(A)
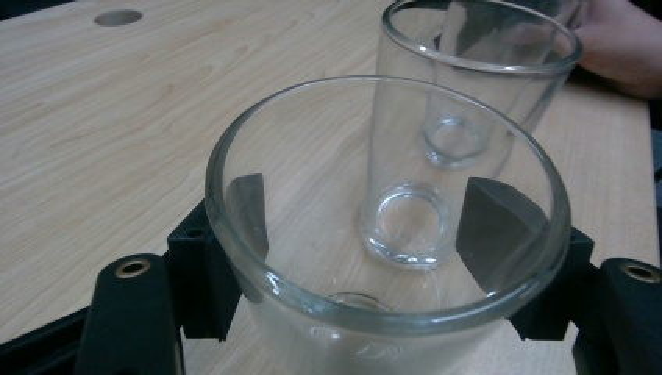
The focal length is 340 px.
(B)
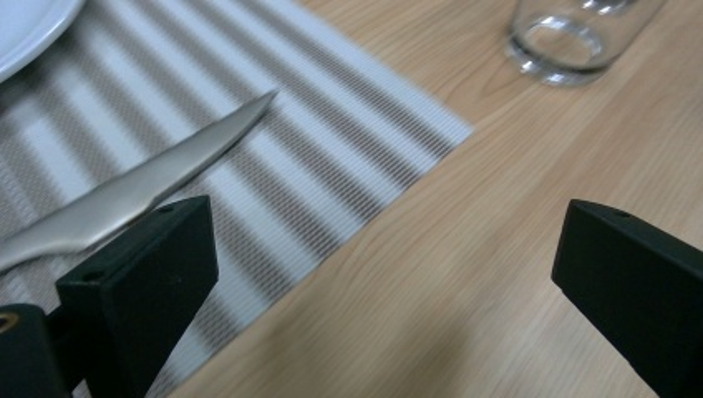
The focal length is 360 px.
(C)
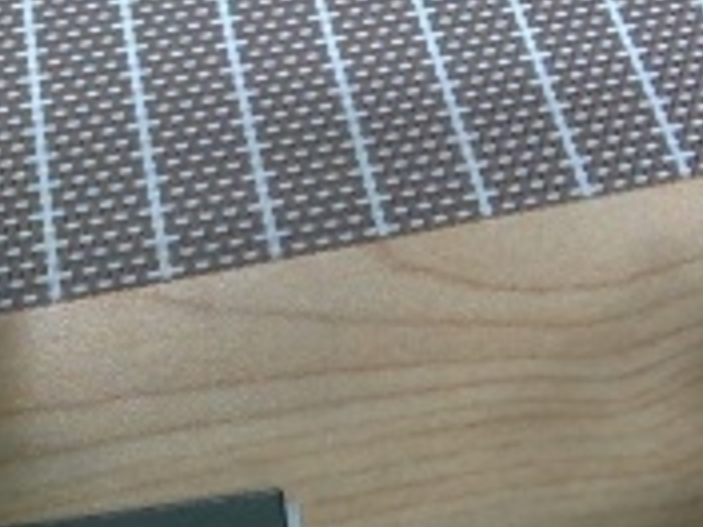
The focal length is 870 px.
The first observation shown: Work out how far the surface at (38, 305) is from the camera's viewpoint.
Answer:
Roughly 152 millimeters.
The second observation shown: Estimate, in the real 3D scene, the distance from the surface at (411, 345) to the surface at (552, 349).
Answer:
Roughly 48 millimeters.
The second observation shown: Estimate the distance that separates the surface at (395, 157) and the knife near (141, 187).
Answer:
Roughly 102 millimeters.
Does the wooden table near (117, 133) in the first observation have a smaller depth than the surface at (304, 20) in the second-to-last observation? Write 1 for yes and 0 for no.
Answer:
0
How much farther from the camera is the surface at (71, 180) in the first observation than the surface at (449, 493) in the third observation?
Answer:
111 millimeters.
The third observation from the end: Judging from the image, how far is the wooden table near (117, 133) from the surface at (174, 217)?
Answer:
Roughly 96 millimeters.
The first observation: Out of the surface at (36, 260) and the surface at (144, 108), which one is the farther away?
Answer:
The surface at (144, 108).
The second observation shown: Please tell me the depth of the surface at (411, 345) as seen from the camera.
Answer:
Roughly 119 millimeters.
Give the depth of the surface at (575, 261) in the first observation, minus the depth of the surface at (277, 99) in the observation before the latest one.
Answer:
-99 millimeters.
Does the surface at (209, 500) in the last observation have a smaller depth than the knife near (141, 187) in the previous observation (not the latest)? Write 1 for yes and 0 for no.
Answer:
1
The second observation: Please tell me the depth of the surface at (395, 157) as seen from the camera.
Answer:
Roughly 156 millimeters.
